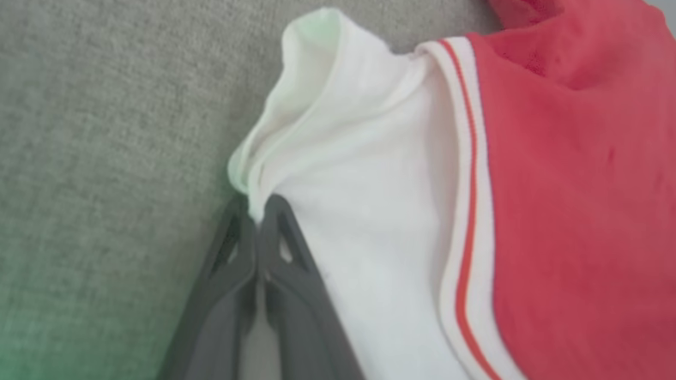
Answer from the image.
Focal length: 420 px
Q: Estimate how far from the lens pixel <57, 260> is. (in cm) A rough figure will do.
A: ~7 centimeters
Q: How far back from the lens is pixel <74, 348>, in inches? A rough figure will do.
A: ~3 inches
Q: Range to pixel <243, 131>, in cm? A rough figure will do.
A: ~9 centimeters
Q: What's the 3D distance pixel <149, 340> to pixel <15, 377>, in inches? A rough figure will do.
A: ~1 inch
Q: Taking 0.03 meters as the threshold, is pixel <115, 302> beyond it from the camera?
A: Yes
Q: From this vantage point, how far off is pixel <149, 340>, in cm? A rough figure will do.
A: ~8 centimeters
